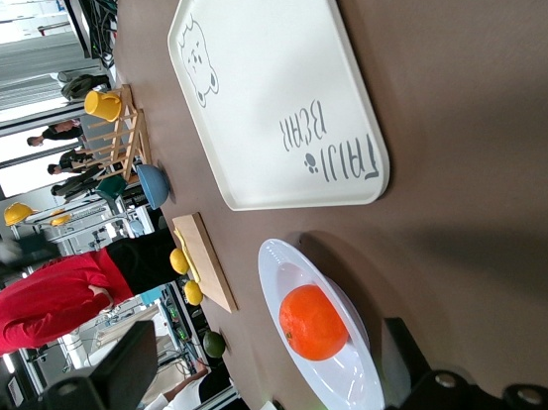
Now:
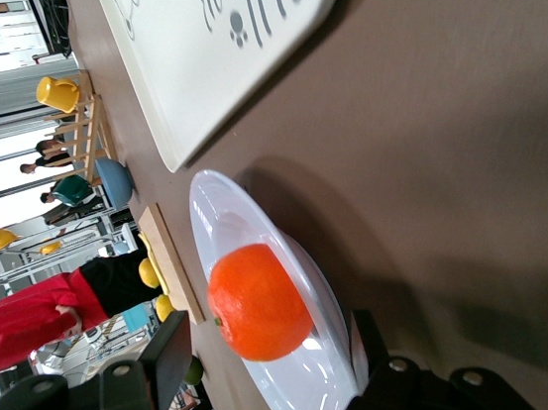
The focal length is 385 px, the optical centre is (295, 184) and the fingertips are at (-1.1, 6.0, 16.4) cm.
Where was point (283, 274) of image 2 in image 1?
[332, 310]
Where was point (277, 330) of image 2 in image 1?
[326, 343]
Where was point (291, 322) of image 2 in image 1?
[335, 338]
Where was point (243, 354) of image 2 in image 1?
[303, 354]
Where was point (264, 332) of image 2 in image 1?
[318, 344]
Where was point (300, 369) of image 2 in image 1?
[337, 366]
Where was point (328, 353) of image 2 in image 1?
[360, 357]
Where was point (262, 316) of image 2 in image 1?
[318, 334]
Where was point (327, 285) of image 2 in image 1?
[359, 319]
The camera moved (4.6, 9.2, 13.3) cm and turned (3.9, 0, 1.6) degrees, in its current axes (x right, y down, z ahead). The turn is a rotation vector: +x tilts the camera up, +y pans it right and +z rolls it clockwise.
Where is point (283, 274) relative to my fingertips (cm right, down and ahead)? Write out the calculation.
In image 1: (332, 310)
Lens distortion: small
Corrected for the turn = (332, 310) rotated by (-3.9, 0, -1.6) degrees = (337, 339)
Disparity in y = 339 - 274 = 65 px
Pixels from centre = 339 - 184 = 155 px
Depth = (focal length * move down - pixels from centre * move ahead) / disparity = (385 * 9.2 - 155 * 13.3) / 65 = (3542 - 2061.5) / 65 = 1480.5 / 65 = 22.8 cm
Right of the camera = (x - centre x) * depth / focal length = (283 - 295) * 22.8 / 385 = -0.7 cm
Down from the camera = (y - centre y) * depth / focal length = (274 - 184) * 22.8 / 385 = 5.3 cm
From the fingertips = (right, down, depth) - fingertips = (-0.7, 5.3, 22.8) - (-1.1, 6.0, 16.4) = (0.4, -0.7, 6.4) cm
Would the fingertips close on that exact spot? no
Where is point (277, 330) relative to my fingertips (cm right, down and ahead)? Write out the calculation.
In image 1: (326, 343)
Lens distortion: small
Corrected for the turn = (326, 343) rotated by (-3.9, 0, -1.6) degrees = (332, 374)
Disparity in x = 332 - 277 = 55 px
Pixels from centre = 332 - 295 = 37 px
Depth = (focal length * move right - pixels from centre * move ahead) / disparity = (385 * 4.6 - 37 * 13.3) / 55 = (1771 - 492.1) / 55 = 1278.9 / 55 = 23.3 cm
Right of the camera = (x - centre x) * depth / focal length = (277 - 295) * 23.3 / 385 = -1.1 cm
Down from the camera = (y - centre y) * depth / focal length = (330 - 184) * 23.3 / 385 = 8.8 cm
From the fingertips = (right, down, depth) - fingertips = (-1.1, 8.8, 23.3) - (-1.1, 6.0, 16.4) = (0.0, 2.8, 6.9) cm
Would the fingertips close on that exact spot? no
